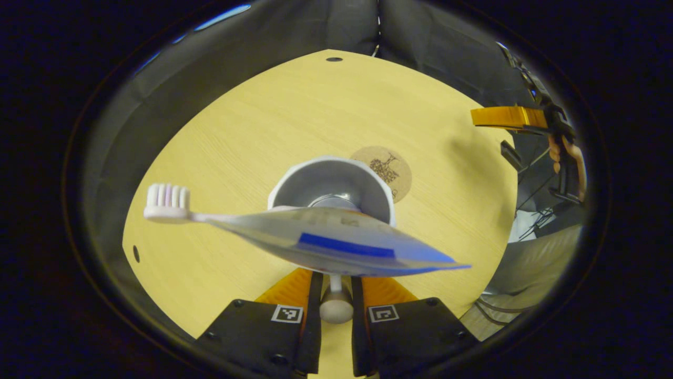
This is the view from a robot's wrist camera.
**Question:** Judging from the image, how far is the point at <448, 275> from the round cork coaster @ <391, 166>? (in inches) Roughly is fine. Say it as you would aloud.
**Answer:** Nine inches.

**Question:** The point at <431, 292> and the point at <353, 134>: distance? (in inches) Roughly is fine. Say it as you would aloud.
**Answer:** Thirteen inches.

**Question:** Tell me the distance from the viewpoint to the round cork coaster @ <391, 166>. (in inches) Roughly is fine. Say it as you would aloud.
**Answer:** Ten inches.

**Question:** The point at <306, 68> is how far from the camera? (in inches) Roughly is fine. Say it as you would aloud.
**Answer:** Sixteen inches.

